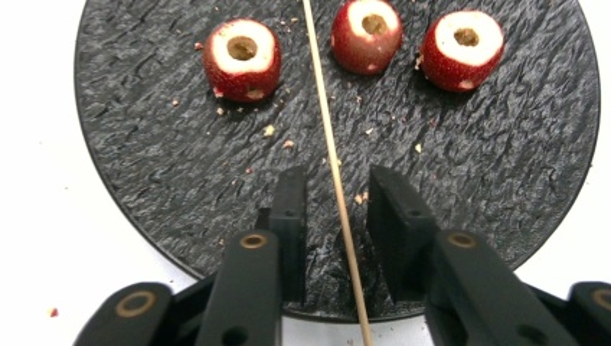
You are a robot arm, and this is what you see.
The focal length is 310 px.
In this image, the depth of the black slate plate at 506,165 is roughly 4.9 in.
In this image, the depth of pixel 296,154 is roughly 5.0 in.
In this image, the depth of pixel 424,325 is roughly 4.8 in.
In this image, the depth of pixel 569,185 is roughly 4.6 in.
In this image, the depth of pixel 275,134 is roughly 5.0 in.
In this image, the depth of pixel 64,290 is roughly 4.7 in.
